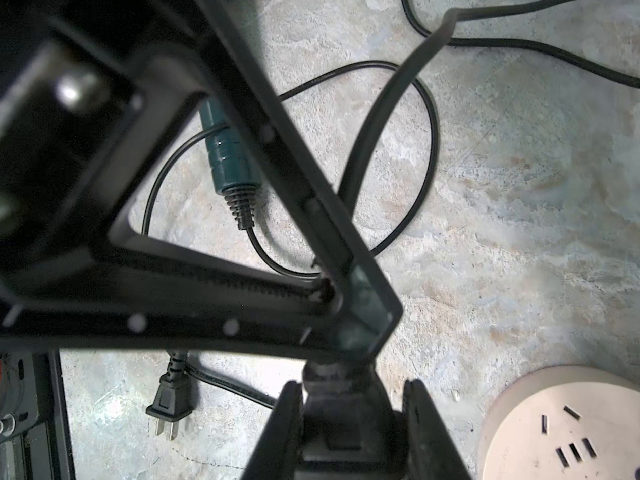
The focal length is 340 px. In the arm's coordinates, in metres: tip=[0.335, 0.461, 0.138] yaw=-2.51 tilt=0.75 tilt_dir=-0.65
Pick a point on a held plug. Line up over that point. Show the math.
Held plug: at (346, 442)
Where the gripper would land: (348, 401)
Offset right in the image ≈ 0.003 m
Offset up in the image ≈ -0.004 m
Image right, in the arm's axes = (cos(yaw), sin(yaw)) = (cos(-2.51), sin(-2.51)) = (-0.807, -0.590)
Image up, in the arm's axes = (-sin(yaw), cos(yaw)) = (0.590, -0.807)
Move = offset right × image right + offset up × image up = 0.003 × (-0.807, -0.590) + (-0.004) × (0.590, -0.807) = (-0.005, 0.001) m
Target = tip + move = (0.335, 0.461) + (-0.005, 0.001) = (0.330, 0.462) m
Length of the move = √((-0.005)² + 0.001²) = 0.005 m
Already lined up (within 0.02 m)? 0.005 < 0.02, so yes
